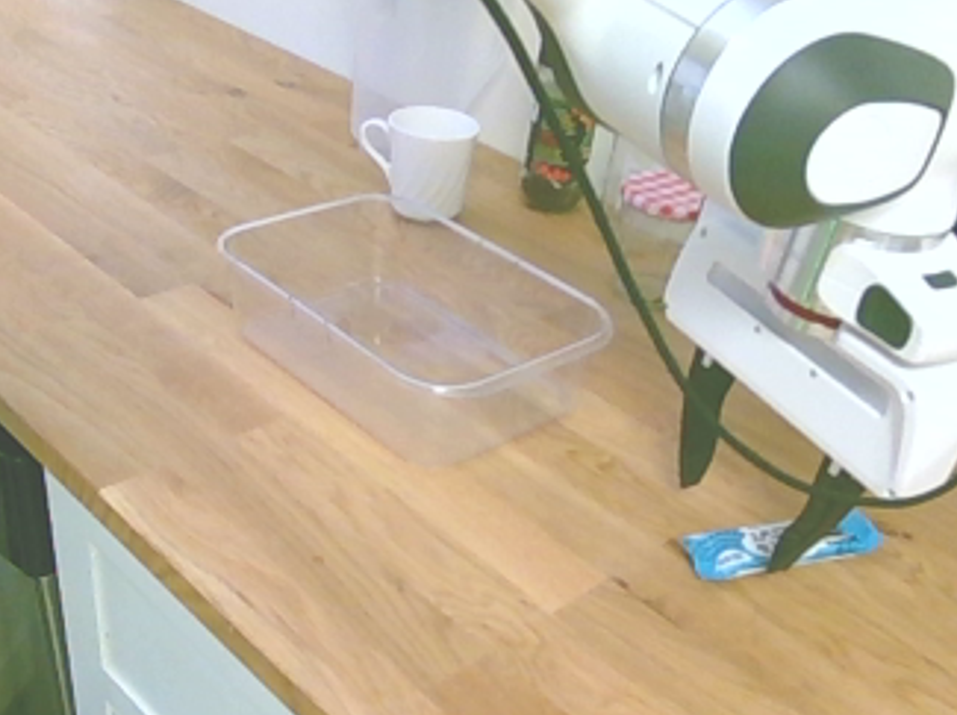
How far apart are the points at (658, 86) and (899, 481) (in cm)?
22.7
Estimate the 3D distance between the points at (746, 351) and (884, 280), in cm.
11.2
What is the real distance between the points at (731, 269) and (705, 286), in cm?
2.2
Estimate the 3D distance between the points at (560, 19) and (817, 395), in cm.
23.4
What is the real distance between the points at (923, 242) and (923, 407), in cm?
7.8
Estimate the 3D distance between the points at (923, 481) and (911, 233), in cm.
12.0
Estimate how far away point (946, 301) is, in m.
0.535
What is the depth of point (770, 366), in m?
0.627
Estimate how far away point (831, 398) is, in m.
0.593
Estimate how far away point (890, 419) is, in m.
0.563
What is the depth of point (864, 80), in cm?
44.2
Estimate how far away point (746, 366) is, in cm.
64.2
